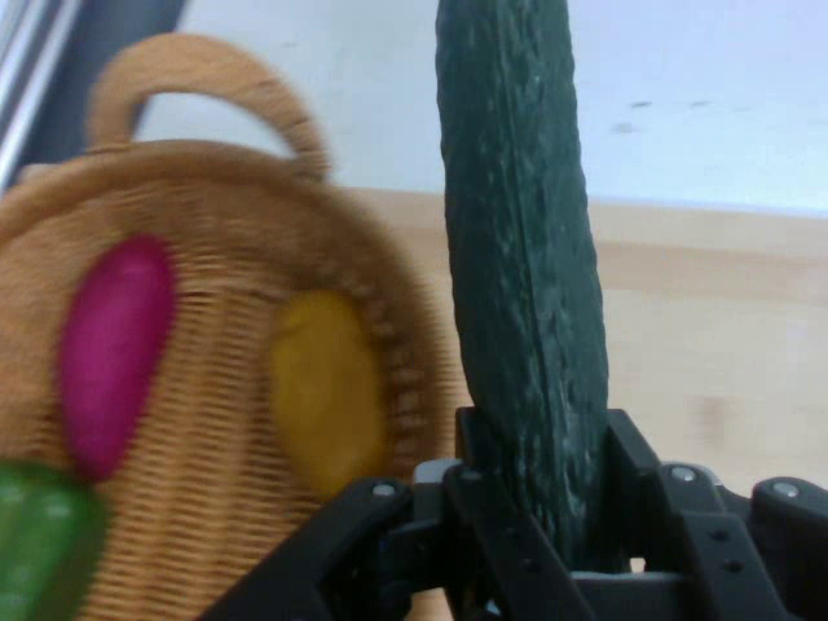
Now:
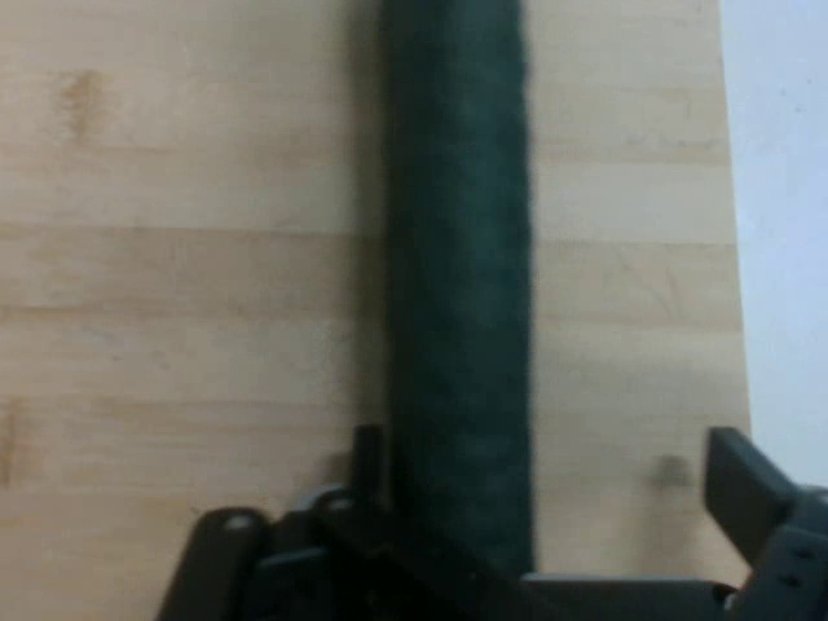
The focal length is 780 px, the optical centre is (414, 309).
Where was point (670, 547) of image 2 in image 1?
out of view
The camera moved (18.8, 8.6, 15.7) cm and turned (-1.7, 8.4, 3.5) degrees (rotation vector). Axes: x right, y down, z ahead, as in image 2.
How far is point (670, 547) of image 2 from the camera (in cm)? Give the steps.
In image 1: out of view, so can't triangulate
Depth by eye ≈ 18.8 cm
